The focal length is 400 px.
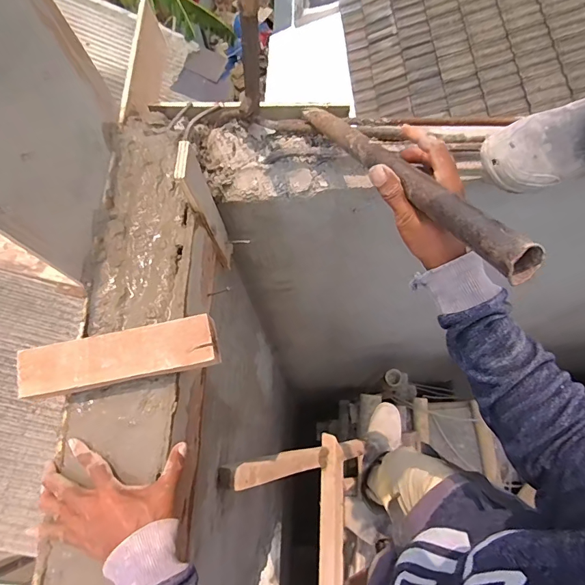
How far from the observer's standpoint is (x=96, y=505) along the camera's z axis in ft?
1.399

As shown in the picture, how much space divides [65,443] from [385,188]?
1.519 feet

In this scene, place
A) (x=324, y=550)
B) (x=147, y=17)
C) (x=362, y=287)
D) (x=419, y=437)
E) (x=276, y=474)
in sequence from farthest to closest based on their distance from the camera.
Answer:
(x=419, y=437) → (x=362, y=287) → (x=324, y=550) → (x=276, y=474) → (x=147, y=17)

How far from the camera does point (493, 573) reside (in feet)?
0.892

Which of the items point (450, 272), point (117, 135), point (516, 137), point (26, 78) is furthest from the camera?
point (117, 135)

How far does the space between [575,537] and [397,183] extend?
0.992 ft

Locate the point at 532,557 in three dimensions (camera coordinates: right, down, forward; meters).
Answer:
(0.156, 0.172, 0.263)

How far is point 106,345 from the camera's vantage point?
47.7 cm

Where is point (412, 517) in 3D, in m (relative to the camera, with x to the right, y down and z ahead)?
(0.180, 0.336, 0.606)

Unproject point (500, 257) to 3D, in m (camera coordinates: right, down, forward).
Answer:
(0.151, -0.026, 0.294)

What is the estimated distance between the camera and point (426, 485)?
671 millimetres

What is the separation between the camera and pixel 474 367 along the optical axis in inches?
16.02

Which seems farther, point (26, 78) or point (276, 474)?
point (276, 474)

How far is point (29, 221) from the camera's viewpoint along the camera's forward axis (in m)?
0.449

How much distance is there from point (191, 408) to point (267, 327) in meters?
0.914

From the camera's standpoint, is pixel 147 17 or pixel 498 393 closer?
pixel 498 393

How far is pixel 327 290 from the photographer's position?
1.581 metres

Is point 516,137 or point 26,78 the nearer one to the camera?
point 26,78

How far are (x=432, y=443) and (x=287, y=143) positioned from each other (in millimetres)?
1600

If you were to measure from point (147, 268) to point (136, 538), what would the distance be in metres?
0.317

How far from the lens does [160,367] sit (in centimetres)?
46.7

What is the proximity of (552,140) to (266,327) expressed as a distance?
1070 millimetres

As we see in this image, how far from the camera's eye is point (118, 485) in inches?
17.27
